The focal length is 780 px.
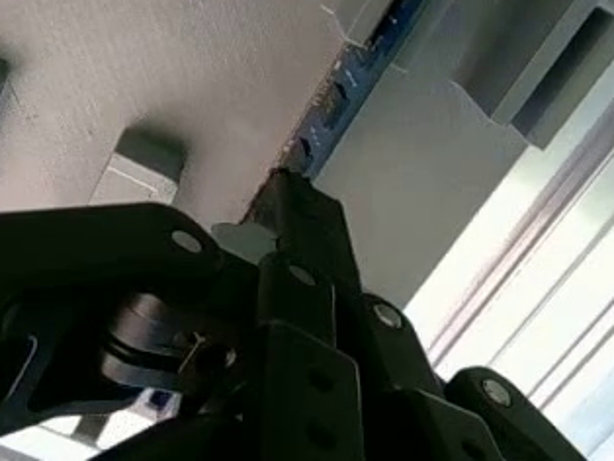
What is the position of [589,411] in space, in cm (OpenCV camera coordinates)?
(8.8, 5.7, 24.5)

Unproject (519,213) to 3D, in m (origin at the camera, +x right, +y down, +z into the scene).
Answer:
(0.056, -0.004, 0.213)

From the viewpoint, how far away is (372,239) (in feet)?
0.68

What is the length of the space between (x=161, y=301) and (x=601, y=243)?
150 millimetres

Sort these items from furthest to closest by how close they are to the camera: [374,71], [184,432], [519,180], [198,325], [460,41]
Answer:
[519,180] → [460,41] → [374,71] → [198,325] → [184,432]

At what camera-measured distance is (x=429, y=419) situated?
101 mm

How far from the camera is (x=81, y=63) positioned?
18.1 centimetres

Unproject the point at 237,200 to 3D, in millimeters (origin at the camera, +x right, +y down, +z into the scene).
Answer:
(-18, -8, 200)

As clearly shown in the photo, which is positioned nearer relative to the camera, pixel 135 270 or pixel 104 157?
pixel 135 270

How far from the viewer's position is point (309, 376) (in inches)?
3.78

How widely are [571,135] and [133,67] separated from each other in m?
0.11

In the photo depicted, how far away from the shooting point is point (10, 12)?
0.574ft

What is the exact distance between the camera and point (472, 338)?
231 mm

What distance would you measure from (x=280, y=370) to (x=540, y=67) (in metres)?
0.10

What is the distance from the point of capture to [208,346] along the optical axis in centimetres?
11.3

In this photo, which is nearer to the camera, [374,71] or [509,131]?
[374,71]

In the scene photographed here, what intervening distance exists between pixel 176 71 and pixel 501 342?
0.12 meters

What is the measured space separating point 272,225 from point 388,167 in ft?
0.19

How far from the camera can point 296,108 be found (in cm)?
19.0

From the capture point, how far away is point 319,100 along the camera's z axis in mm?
180

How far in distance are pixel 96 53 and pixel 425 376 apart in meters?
0.11

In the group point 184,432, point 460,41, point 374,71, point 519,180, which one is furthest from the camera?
point 519,180

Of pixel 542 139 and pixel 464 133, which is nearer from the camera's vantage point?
pixel 542 139
